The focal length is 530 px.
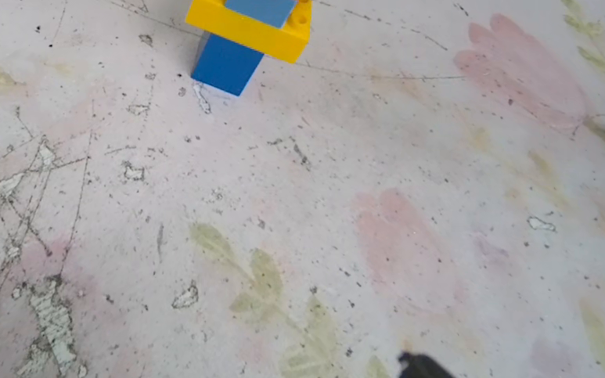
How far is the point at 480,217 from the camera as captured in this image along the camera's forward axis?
0.361 meters

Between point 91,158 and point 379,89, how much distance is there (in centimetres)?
20.4

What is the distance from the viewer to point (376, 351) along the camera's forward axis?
0.286 m

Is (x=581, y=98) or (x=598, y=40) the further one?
(x=598, y=40)

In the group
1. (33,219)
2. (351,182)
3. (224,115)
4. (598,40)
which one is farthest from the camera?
(598,40)

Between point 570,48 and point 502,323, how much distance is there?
0.272 metres

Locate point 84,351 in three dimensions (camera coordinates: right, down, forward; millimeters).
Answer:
(-90, 64, 217)

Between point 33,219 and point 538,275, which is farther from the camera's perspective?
point 538,275

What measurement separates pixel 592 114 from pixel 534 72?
4.7 cm

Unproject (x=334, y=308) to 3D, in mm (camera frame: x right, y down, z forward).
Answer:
(11, 52, 285)

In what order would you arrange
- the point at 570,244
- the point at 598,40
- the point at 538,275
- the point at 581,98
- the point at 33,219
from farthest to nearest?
the point at 598,40
the point at 581,98
the point at 570,244
the point at 538,275
the point at 33,219

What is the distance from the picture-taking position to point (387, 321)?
0.973ft

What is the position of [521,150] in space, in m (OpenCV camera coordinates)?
(0.137, -0.028, 0.410)

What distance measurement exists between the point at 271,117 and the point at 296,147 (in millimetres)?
22

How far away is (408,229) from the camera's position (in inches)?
13.05

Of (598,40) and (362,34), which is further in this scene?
(598,40)

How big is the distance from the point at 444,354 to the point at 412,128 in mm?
130

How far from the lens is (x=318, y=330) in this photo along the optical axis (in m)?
0.275

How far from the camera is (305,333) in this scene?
27.1 cm

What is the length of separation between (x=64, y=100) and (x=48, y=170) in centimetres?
4.1

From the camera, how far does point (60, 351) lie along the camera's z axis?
21.2cm

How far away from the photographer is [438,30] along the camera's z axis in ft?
1.445

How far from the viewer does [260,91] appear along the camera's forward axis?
32.7 centimetres
